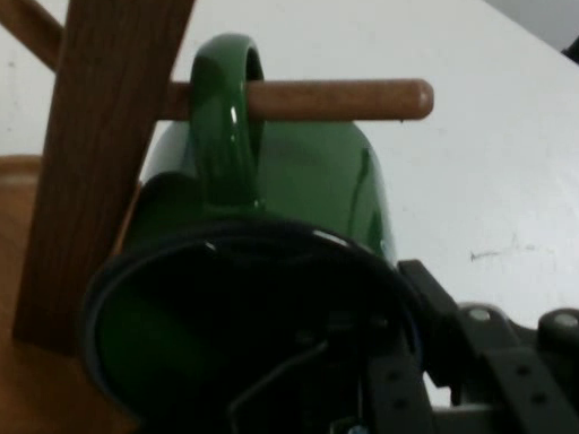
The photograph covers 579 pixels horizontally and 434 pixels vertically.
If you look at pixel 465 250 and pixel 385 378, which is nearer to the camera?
pixel 385 378

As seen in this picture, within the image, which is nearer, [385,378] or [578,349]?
[385,378]

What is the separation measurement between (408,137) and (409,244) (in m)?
0.086

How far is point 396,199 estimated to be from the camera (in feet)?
1.279

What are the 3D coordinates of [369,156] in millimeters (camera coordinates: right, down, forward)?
(24, -18, 202)

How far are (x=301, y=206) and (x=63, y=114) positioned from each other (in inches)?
2.27

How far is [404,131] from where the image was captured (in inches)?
16.92

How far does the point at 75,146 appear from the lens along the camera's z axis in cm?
16.2

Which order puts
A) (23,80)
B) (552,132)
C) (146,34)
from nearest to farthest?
1. (146,34)
2. (23,80)
3. (552,132)

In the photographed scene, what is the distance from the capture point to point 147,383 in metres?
0.185

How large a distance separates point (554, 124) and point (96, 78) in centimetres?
42.9

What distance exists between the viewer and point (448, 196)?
0.410 metres

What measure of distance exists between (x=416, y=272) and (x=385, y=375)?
2.59 inches

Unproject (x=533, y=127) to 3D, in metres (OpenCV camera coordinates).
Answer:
(0.173, -0.064, 0.490)

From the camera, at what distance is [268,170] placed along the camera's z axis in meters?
0.161

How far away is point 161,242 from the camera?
0.468ft

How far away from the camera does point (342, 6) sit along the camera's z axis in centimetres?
48.5

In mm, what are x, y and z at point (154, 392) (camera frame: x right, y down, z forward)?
(-37, 48, 185)

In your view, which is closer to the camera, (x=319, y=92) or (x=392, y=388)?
(x=392, y=388)

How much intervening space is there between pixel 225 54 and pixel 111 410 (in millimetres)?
141

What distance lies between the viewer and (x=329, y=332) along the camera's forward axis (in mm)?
151

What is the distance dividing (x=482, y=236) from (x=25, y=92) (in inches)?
10.16

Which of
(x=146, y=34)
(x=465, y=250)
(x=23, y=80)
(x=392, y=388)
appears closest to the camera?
(x=392, y=388)
